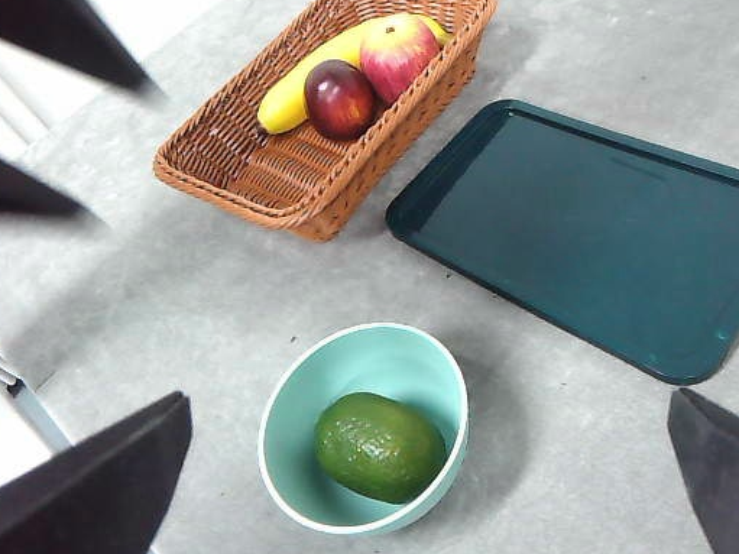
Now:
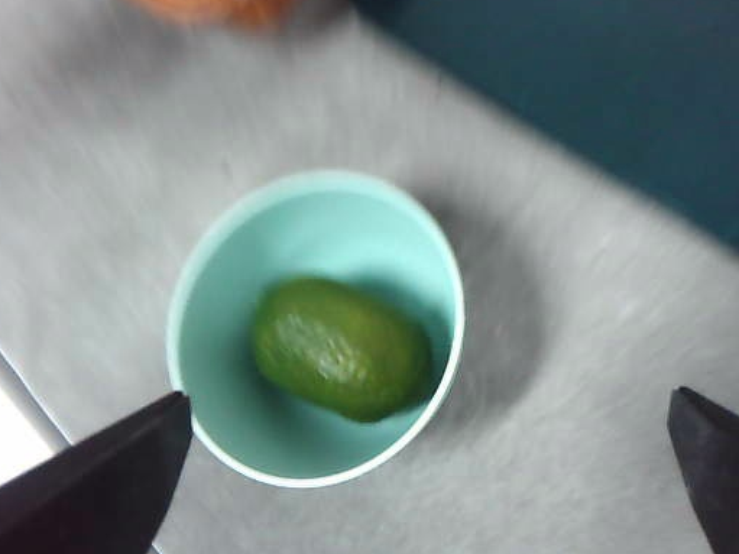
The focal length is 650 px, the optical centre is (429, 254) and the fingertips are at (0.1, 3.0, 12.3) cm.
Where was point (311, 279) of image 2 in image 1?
[362, 392]
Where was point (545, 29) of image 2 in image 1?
[520, 235]
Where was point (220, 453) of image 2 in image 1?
[283, 505]
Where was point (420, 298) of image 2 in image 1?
[436, 412]
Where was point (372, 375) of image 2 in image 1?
[404, 453]
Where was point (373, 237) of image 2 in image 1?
[404, 370]
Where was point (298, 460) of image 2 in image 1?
[346, 519]
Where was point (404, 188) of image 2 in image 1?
[427, 332]
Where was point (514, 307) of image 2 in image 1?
[506, 423]
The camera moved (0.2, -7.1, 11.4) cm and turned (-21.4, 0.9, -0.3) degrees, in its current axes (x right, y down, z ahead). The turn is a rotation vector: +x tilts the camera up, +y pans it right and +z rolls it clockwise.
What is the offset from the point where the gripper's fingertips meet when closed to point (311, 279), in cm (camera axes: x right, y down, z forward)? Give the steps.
In image 1: (362, 392)
Lens distortion: small
With the camera's turn undone = (362, 392) rotated by (21.4, -0.9, 0.3) degrees = (352, 146)
Shift in y = 146 − 279 = -133 px
Pixels from centre = 146 − 254 = -108 px
Depth = (focal length × move down − pixels from centre × move ahead) ÷ shift = (650 × (-7.1) − (-108) × 11.4) ÷ (-133) = (-4615 − (-1231.2)) ÷ (-133) = -3383.8 ÷ (-133) = 25.4 cm
Right of the camera = (x − centre x) × depth ÷ focal length = (311 − 429) × 25.4 ÷ 650 = -4.6 cm
Down from the camera = (y − centre y) × depth ÷ focal length = (279 − 254) × 25.4 ÷ 650 = 1.0 cm
From the fingertips = (right, down, depth) − fingertips = (-4.6, 1.0, 25.4) − (0.1, 3.0, 12.3) = (-4.7, -2.0, 13.1) cm
Between the fingers? no
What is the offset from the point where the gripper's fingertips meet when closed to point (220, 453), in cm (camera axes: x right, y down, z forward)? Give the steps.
In image 1: (283, 505)
Lens distortion: small
With the camera's turn undone = (283, 505) rotated by (21.4, -0.9, 0.3) degrees = (282, 250)
Shift in y = 250 − 453 = -203 px
Pixels from centre = 250 − 254 = -4 px
Depth = (focal length × move down − pixels from centre × move ahead) ÷ shift = (650 × (-7.1) − (-4) × 11.4) ÷ (-203) = (-4615 − (-45.6)) ÷ (-203) = -4569.4 ÷ (-203) = 22.5 cm
Right of the camera = (x − centre x) × depth ÷ focal length = (220 − 429) × 22.5 ÷ 650 = -7.2 cm
Down from the camera = (y − centre y) × depth ÷ focal length = (453 − 254) × 22.5 ÷ 650 = 6.9 cm
From the fingertips = (right, down, depth) − fingertips = (-7.2, 6.9, 22.5) − (0.1, 3.0, 12.3) = (-7.3, 3.9, 10.2) cm
Between the fingers? no
